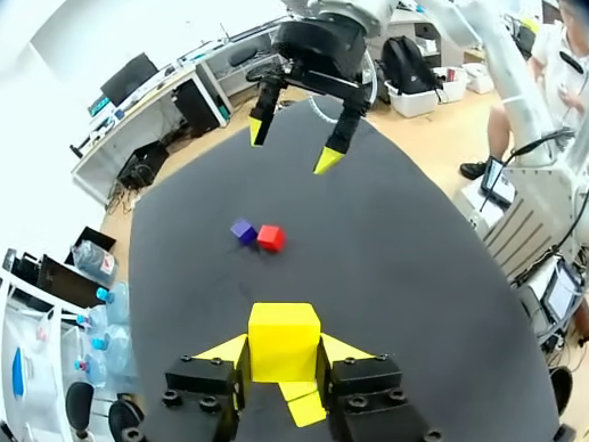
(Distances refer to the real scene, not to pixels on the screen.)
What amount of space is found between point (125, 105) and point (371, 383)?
9.262 feet

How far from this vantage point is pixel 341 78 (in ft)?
0.73

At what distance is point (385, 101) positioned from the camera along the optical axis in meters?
1.78

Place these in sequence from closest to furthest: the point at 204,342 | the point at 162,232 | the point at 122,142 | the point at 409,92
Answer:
the point at 204,342, the point at 162,232, the point at 409,92, the point at 122,142

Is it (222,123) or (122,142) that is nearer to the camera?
(222,123)

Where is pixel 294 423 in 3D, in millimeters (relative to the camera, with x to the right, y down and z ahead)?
(4, 274, 242)

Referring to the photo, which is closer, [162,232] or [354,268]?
[354,268]

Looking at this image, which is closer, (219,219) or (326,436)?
(326,436)

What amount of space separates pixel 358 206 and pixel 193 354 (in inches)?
15.08

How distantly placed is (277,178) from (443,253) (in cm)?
34.8

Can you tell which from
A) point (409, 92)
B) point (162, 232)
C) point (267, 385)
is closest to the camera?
point (267, 385)

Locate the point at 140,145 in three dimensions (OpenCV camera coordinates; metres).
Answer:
(-1.984, -1.055, 2.572)

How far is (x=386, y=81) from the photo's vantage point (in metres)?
1.58

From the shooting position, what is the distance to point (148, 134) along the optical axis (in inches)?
100.09

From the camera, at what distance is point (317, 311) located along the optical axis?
327 mm

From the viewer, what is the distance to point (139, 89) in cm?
195.6

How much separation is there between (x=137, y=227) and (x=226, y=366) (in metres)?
0.66

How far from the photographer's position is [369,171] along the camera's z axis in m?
0.44

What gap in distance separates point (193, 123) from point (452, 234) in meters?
2.45

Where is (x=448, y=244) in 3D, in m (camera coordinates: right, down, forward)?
(0.243, 0.030, 0.321)

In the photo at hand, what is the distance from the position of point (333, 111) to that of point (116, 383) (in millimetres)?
1532

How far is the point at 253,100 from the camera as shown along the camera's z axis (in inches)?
95.25

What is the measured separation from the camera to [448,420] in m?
0.18
